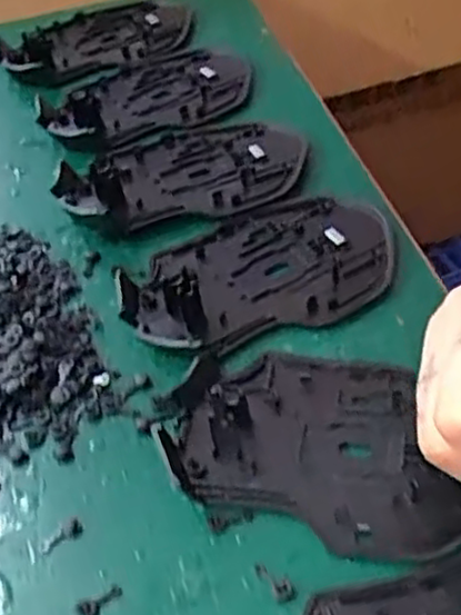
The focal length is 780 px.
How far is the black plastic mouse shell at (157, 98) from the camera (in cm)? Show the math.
Edge pixels: (46, 132), (251, 70)
Physical size ~ 11.4 cm
Size in pixels = sqrt((251 - 46)**2 + (132 - 70)**2) = 214 px
Depth = focal length * physical size / size in pixels = 780 * 11.4 / 214 = 41.6 cm
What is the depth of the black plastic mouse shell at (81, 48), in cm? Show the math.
Edge pixels: (3, 69), (192, 12)
Physical size ~ 11.7 cm
Size in pixels = sqrt((192 - 3)**2 + (69 - 12)**2) = 197 px
Depth = focal length * physical size / size in pixels = 780 * 11.7 / 197 = 46.3 cm
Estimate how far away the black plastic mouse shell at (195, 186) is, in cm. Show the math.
Edge pixels: (52, 194), (308, 149)
Physical size ~ 12.2 cm
Size in pixels = sqrt((308 - 52)**2 + (194 - 149)**2) = 260 px
Depth = focal length * physical size / size in pixels = 780 * 12.2 / 260 = 36.6 cm
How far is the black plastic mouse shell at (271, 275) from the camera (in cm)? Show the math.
Edge pixels: (119, 304), (395, 246)
Physical size ~ 11.4 cm
Size in pixels = sqrt((395 - 119)**2 + (304 - 246)**2) = 282 px
Depth = focal length * physical size / size in pixels = 780 * 11.4 / 282 = 31.5 cm
